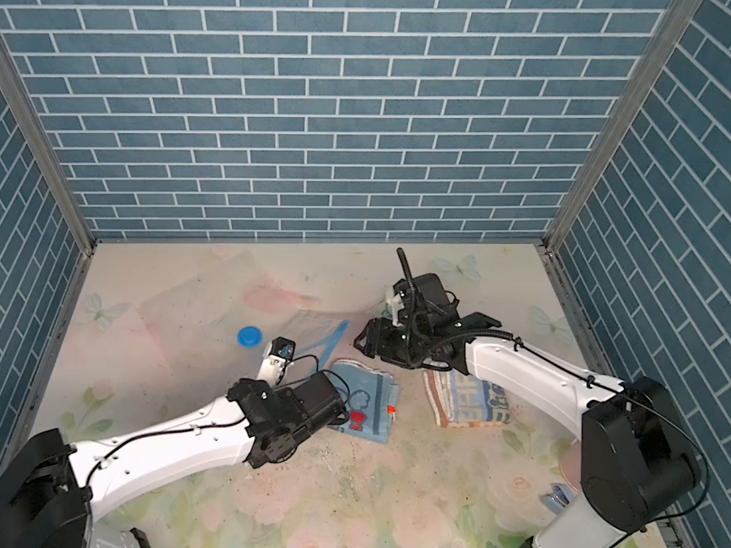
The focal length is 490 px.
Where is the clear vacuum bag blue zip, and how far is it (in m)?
(212, 333), 1.067 m
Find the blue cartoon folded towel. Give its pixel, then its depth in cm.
(371, 396), 94.6 cm
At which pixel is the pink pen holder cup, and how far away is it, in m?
(561, 496), 0.830 m
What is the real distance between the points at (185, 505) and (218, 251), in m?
0.602
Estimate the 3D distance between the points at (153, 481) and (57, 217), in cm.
87.0
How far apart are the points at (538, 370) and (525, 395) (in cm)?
3.9
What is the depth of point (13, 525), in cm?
43.8
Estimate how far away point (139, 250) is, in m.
1.228
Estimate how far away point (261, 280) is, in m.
1.158
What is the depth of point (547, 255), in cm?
125.9
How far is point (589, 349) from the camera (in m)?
1.090
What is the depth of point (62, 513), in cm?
40.2
